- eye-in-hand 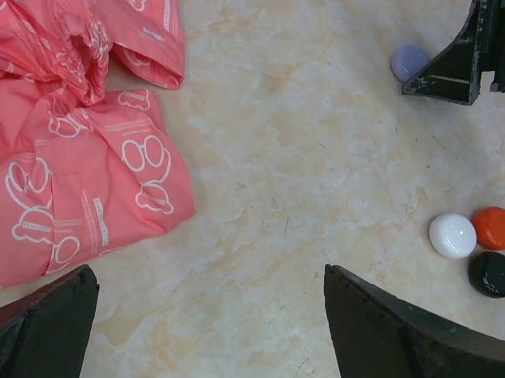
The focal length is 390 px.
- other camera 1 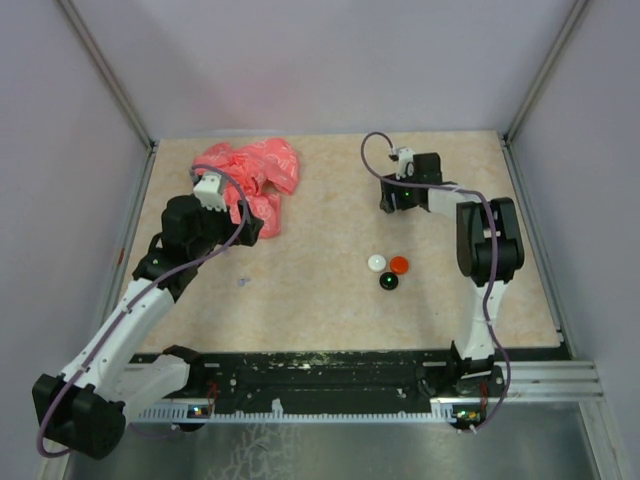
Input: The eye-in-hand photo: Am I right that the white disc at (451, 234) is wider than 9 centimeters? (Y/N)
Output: N
